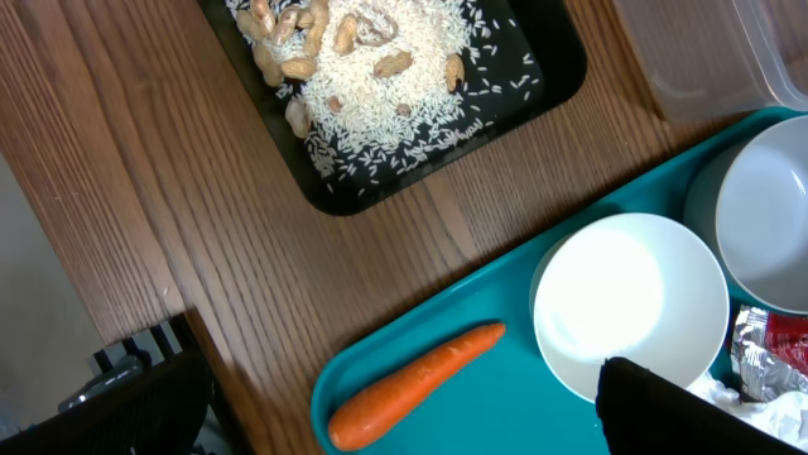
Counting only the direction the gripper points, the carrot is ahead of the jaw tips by 114 mm.
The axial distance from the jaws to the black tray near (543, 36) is 218 mm.
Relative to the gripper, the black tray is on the right.
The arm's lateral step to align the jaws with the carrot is 18 mm left.
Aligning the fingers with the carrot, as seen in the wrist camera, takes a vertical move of 147 mm down.
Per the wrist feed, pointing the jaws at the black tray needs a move up.
